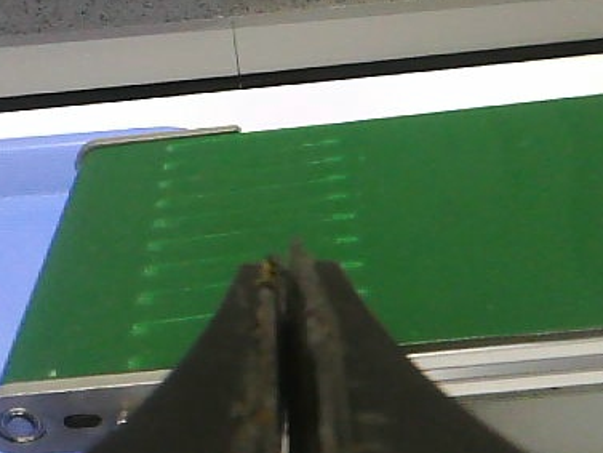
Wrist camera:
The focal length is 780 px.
[request] Let me know whether the point at [111, 34] is farther from the camera than 30 cm.
[reply] yes
[request] How far is the point at [448, 10] from where the picture was taken? Give it in centimetres. Reply in plain English.
[reply] The depth is 54.0 cm.
[request] How far is the green conveyor belt located at [458, 220] from me, looking through this camera? Give it in centimetres. Reply in plain English.
[reply] Somewhere near 30.4 cm.
[request] Tell me how far into the scene the point at [187, 277] sits, measured from the camera. Give it in centimetres. Reply in plain English.
[reply] 29.1 cm.
[request] Of the two, the point at [87, 437] and the point at [11, 244], which one is farther back? Reply in plain English.
[reply] Looks like the point at [11, 244].
[request] i need the depth for the point at [531, 327]
Give it in centimetres. Reply in plain English.
[reply] The point at [531, 327] sits about 25.6 cm away.
[request] is the camera less than 60 cm away from the point at [570, 268]
[reply] yes
